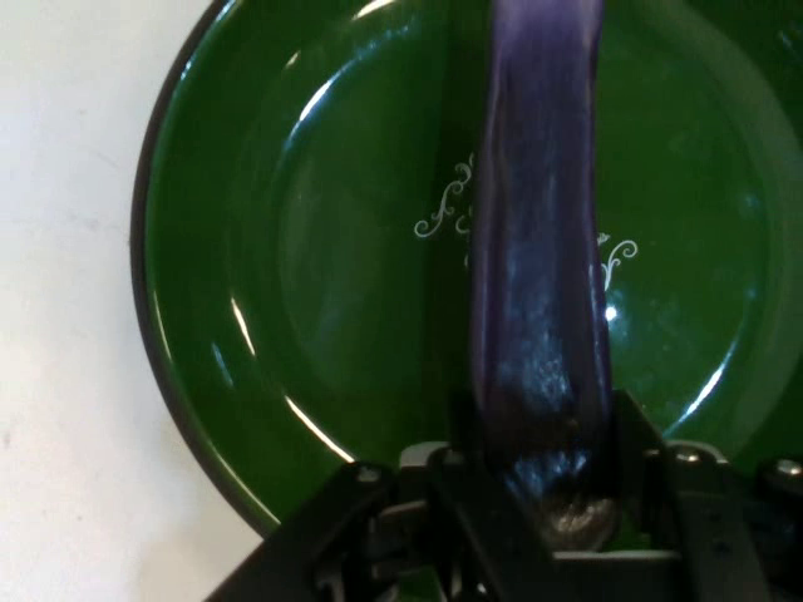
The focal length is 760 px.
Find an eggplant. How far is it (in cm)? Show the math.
Position in the image: (540, 326)
Edges: (472, 276), (600, 273)
Span in pixels = √((600 - 472)² + (276 - 273)²) = 128 px
Actual span ≈ 2.8 cm
Distance = focal length × actual span / span in pixels = 760 × 2.8 / 128 = 16.6 cm
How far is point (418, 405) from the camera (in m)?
0.239
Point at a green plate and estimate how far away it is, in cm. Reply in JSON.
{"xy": [303, 226], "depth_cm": 24.6}
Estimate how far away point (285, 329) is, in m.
0.243
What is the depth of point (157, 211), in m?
0.226
